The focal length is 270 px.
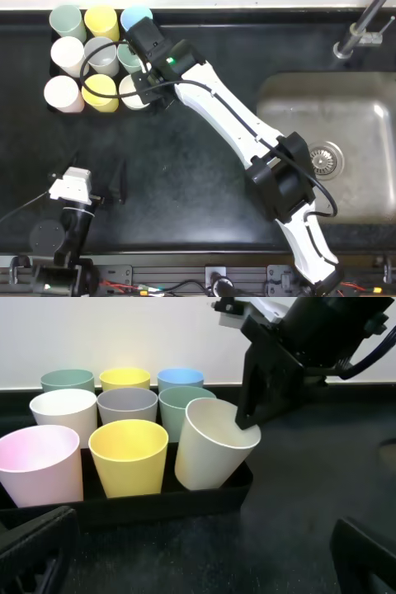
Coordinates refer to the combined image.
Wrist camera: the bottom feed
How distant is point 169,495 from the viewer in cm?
25.6

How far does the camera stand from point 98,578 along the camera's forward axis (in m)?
0.221

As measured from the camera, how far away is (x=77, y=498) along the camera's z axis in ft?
0.863

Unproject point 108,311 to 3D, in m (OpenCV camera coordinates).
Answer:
(-0.138, -0.207, 0.406)

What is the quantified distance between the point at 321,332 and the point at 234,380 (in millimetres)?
332

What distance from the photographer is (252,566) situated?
0.243 metres

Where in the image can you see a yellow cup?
[128, 454]

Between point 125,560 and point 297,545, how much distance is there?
16.7 cm

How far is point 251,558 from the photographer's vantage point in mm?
251

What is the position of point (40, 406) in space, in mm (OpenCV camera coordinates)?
(-194, -48, 322)

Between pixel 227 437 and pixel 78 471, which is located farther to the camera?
pixel 227 437

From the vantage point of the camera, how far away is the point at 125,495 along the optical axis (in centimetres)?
25.2

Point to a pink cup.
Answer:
[36, 462]

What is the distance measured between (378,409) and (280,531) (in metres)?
0.490

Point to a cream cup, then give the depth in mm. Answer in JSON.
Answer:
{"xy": [213, 454], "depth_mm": 247}

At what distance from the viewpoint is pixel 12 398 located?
43.3 centimetres

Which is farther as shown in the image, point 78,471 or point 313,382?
point 78,471

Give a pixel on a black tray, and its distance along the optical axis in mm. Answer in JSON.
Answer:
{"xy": [179, 502], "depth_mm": 265}

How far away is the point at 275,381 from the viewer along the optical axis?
20.3cm

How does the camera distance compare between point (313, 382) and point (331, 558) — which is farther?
point (331, 558)

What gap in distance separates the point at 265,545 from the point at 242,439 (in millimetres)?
106
